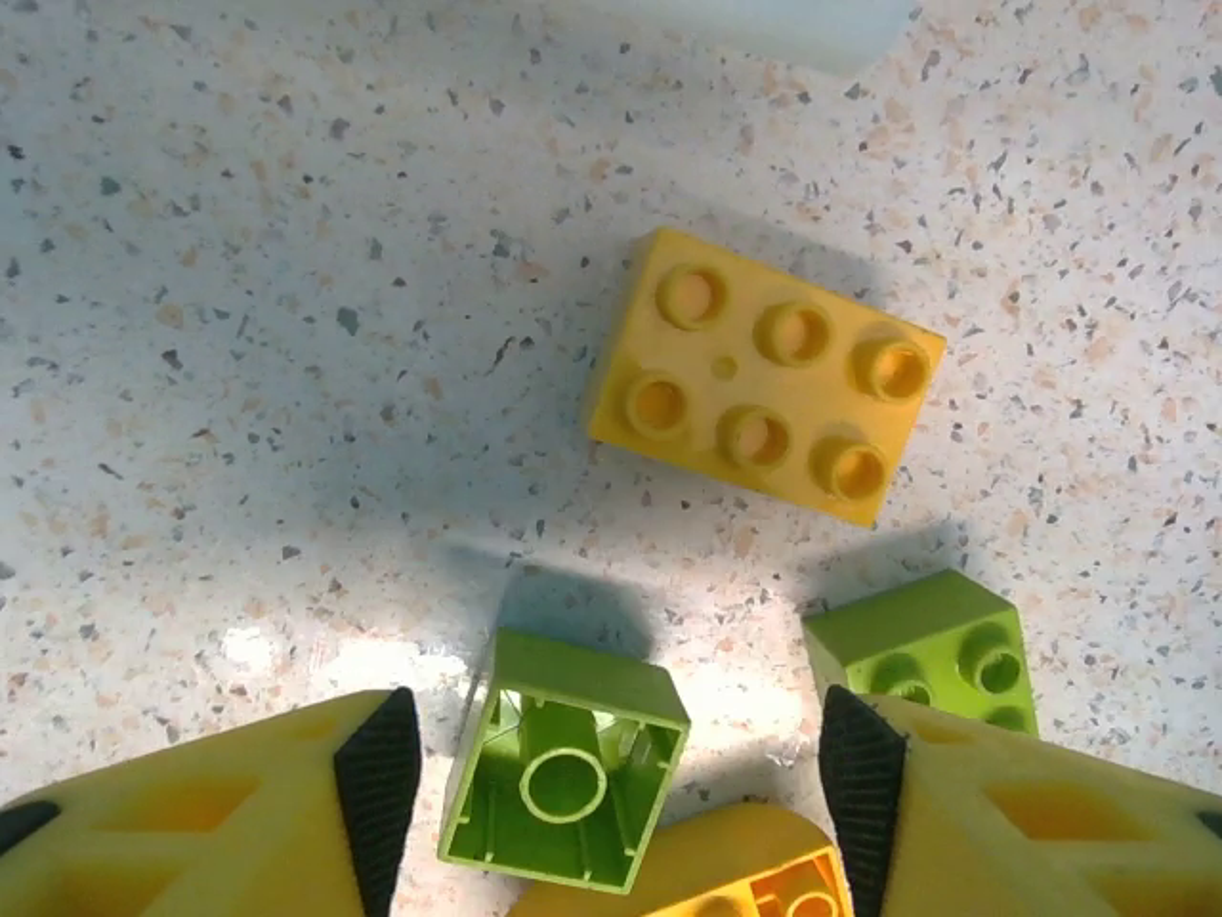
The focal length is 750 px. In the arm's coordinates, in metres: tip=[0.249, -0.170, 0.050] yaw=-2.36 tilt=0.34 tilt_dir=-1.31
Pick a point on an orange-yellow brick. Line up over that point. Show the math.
Orange-yellow brick: at (711, 875)
Spot straight below the gripper: (583, 609)
Offset right in the picture ≈ 0.021 m
Offset up in the picture ≈ -0.044 m
Picture right, in the arm's axes = (cos(yaw), sin(yaw)) = (cos(-2.36), sin(-2.36)) = (-0.710, -0.704)
Picture up, in the arm's axes = (-sin(yaw), cos(yaw)) = (0.704, -0.710)
Move = offset right × picture right + offset up × picture up = 0.021 × (-0.710, -0.704) + (-0.044) × (0.704, -0.710) = (-0.046, 0.016) m
Goal = tip + move = (0.249, -0.170) + (-0.046, 0.016) = (0.203, -0.154) m
Length of the move = √((-0.046)² + 0.016²) = 0.049 m
Lined up before moving (within 0.02 m)? 0.049 ≥ 0.02, so no
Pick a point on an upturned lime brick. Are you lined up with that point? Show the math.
Upturned lime brick: at (568, 784)
Spot straight below the gripper: (583, 609)
Offset right in the picture ≈ -0.004 m
Offset up in the picture ≈ -0.024 m
Picture right, in the arm's axes = (cos(yaw), sin(yaw)) = (cos(-2.36), sin(-2.36)) = (-0.710, -0.704)
Picture up, in the arm's axes = (-sin(yaw), cos(yaw)) = (0.704, -0.710)
Move = offset right × picture right + offset up × picture up = -0.004 × (-0.710, -0.704) + (-0.024) × (0.704, -0.710) = (-0.014, 0.020) m
Goal = tip + move = (0.249, -0.170) + (-0.014, 0.020) = (0.235, -0.150) m
Length of the move = √((-0.014)² + 0.020²) = 0.024 m
Lined up (within 0.02 m)? 0.024 ≥ 0.02, so no
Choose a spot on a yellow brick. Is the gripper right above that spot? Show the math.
Yellow brick: at (766, 373)
Spot straight below the gripper: (583, 609)
Offset right in the picture ≈ 0.025 m
Offset up in the picture ≈ 0.043 m
Picture right, in the arm's axes = (cos(yaw), sin(yaw)) = (cos(-2.36), sin(-2.36)) = (-0.710, -0.704)
Picture up, in the arm's axes = (-sin(yaw), cos(yaw)) = (0.704, -0.710)
Move = offset right × picture right + offset up × picture up = 0.025 × (-0.710, -0.704) + 0.043 × (0.704, -0.710) = (0.013, -0.048) m
Goal = tip + move = (0.249, -0.170) + (0.013, -0.048) = (0.262, -0.218) m
Length of the move = √(0.013² + (-0.048)²) = 0.050 m
Lined up (within 0.02 m)? 0.050 ≥ 0.02, so no
